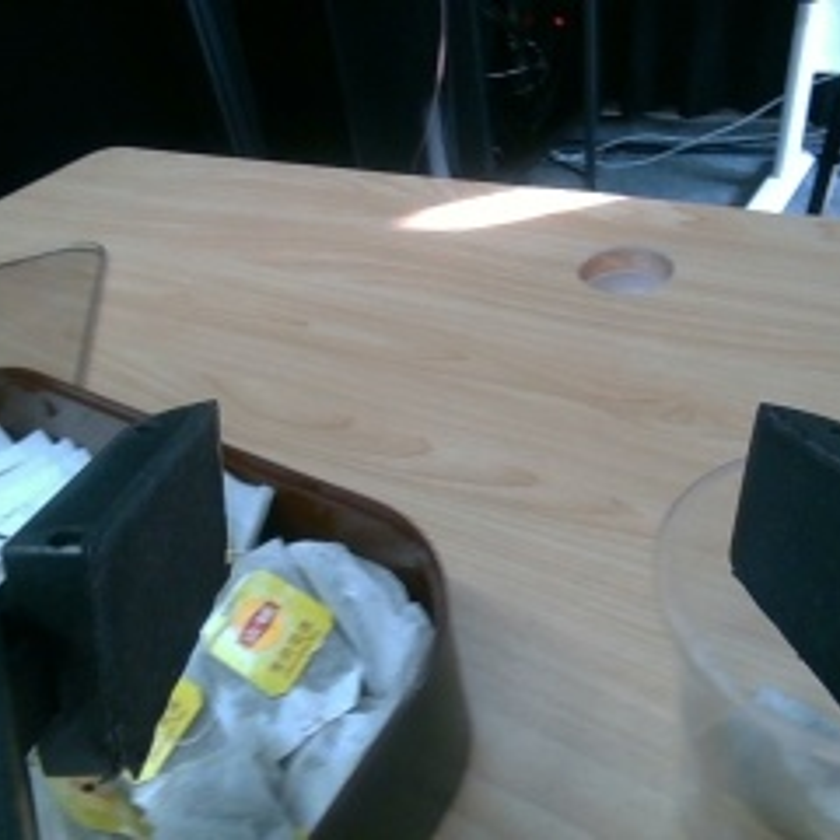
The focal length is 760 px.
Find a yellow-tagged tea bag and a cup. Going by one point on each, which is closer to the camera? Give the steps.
Yellow-tagged tea bag: at (267, 628), depth: about 21.4 cm
Cup: at (785, 761), depth: about 12.6 cm
Compare the depths: 12.6 < 21.4
Closer: cup
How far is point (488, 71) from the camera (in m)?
1.706
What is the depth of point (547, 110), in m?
1.890
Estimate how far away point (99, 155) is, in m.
0.722
